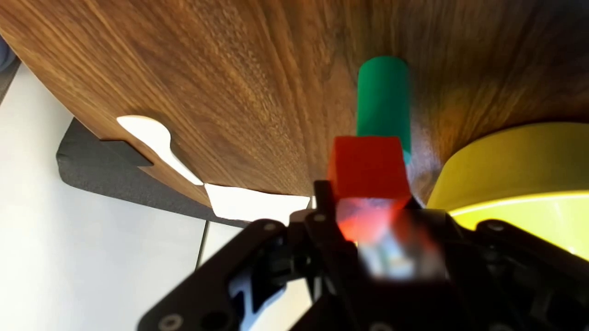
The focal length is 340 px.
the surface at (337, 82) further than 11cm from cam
Yep.
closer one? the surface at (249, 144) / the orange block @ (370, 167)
Between the surface at (249, 144) and the orange block @ (370, 167), the one closer to the camera is the orange block @ (370, 167).
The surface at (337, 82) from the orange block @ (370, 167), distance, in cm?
As the crow flies, the surface at (337, 82) to the orange block @ (370, 167) is 9.4cm.
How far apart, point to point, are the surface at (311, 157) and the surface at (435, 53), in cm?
The Euclidean distance from the surface at (311, 157) to the surface at (435, 53) measures 15.1cm.
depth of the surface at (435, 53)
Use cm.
From the look of it, the surface at (435, 53) is 18.6cm from the camera.
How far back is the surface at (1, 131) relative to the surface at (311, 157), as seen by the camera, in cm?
Subtracting the depth of the surface at (311, 157) from that of the surface at (1, 131) gives 113.5cm.
